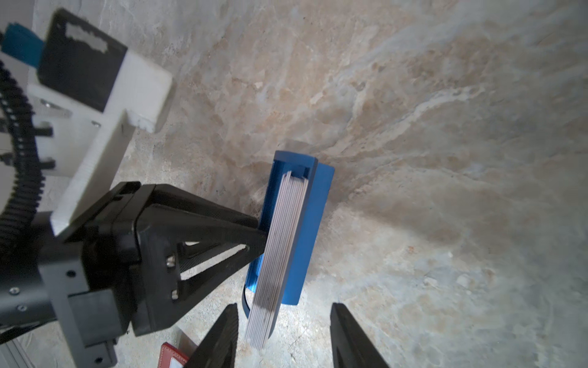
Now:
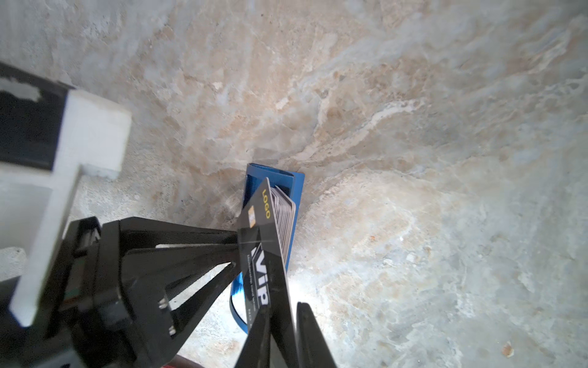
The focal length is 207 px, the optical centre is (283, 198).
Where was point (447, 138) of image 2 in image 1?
[519, 130]
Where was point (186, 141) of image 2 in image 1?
[227, 136]
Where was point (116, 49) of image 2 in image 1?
[184, 61]
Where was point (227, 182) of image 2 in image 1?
[257, 174]
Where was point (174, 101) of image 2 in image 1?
[221, 101]
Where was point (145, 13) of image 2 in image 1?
[209, 30]
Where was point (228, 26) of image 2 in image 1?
[273, 32]
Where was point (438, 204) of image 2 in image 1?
[505, 214]
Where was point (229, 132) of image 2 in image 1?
[264, 127]
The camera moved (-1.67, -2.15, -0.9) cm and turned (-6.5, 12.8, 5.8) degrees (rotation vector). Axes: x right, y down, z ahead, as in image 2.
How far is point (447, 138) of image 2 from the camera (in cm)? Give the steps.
Same point in image 1: (519, 130)
Lens distortion: small
Corrected for the turn = (519, 130) rotated by (6.5, -12.8, -5.8) degrees = (433, 100)
Parallax in y = 100 - 138 = -38 px
Pixels from centre = 100 - 198 = -98 px
Depth = (focal length × move down - pixels from centre × move ahead) / parallax = (207 × (-2.15) - (-98) × (-0.9)) / (-38) = (-445.05 - 88.2) / (-38) = -533.25 / (-38) = 14.0 cm
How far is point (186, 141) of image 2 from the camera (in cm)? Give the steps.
Same point in image 1: (227, 136)
Lens distortion: small
Corrected for the turn = (227, 136) rotated by (6.5, -12.8, -5.8) degrees = (161, 111)
Parallax in y = 111 - 141 = -30 px
Pixels from centre = 111 - 198 = -87 px
Depth = (focal length × move down - pixels from centre × move ahead) / parallax = (207 × (-2.15) - (-87) × (-0.9)) / (-30) = (-445.05 - 78.3) / (-30) = -523.35 / (-30) = 17.4 cm
